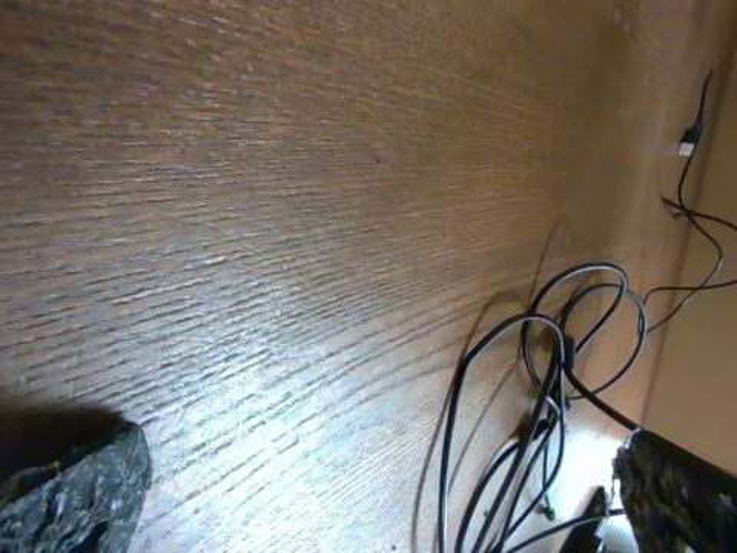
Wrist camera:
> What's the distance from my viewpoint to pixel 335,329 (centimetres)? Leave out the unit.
14.1
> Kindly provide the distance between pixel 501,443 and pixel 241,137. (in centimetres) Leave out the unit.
23.4
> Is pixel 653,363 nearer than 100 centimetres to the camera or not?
yes
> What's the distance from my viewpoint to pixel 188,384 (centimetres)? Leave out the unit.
10.7
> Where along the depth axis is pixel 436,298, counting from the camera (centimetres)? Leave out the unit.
18.0
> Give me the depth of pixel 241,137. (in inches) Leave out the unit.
4.1
